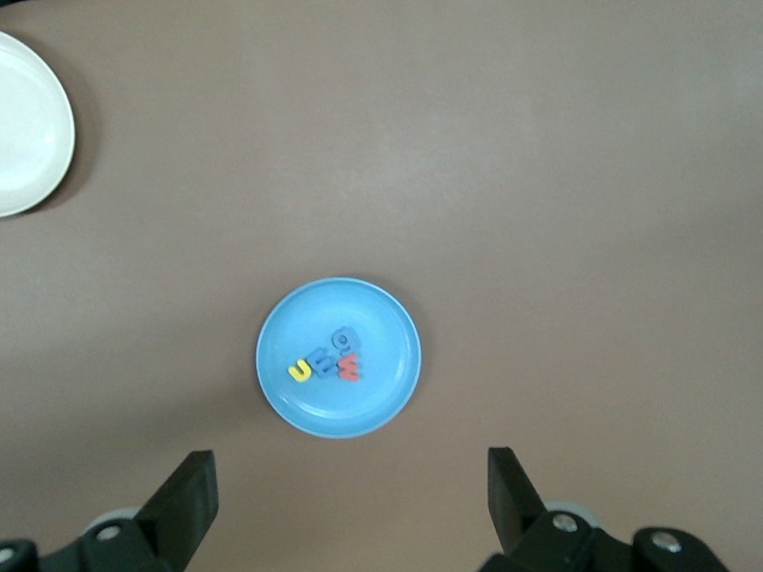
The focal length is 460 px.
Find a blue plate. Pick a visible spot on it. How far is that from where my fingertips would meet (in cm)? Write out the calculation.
Where the fingertips would meet: at (353, 455), depth ≈ 16.4 cm
Blue plate: at (337, 346), depth ≈ 57.2 cm
Forward = object depth − fingertip depth = 57.2 − 16.4 = 40.8 cm
Right of the fingertips ≈ -4.6 cm
Down from the fingertips ≈ 1.2 cm
Distance = √(forward² + right² + down²) = √(40.8² + (-4.6)² + 1.2²) = 41.1 cm
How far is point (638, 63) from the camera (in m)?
0.567
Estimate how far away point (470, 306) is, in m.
0.588
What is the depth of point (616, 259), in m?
0.596
